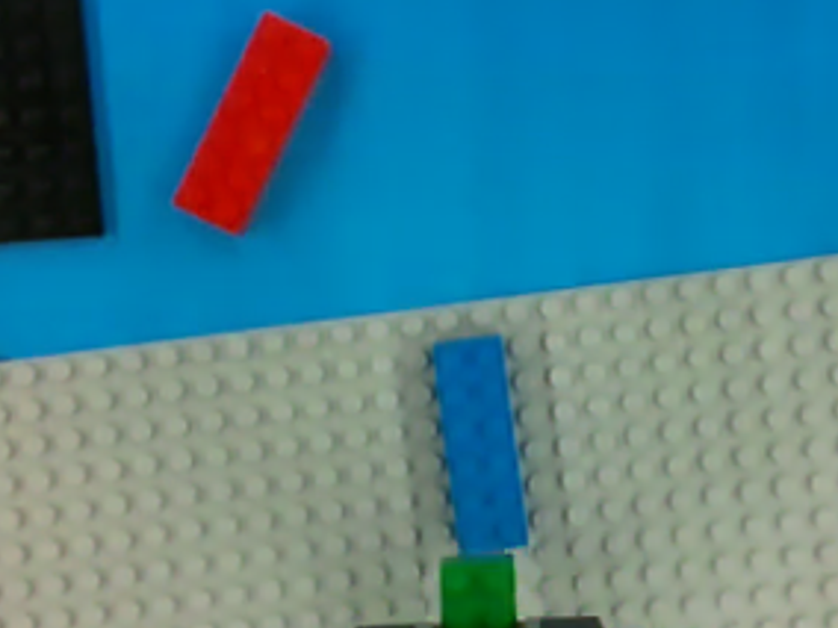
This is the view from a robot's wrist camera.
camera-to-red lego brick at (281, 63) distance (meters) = 0.296
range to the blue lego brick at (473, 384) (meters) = 0.295
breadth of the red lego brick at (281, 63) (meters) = 0.017
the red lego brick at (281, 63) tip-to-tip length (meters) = 0.047
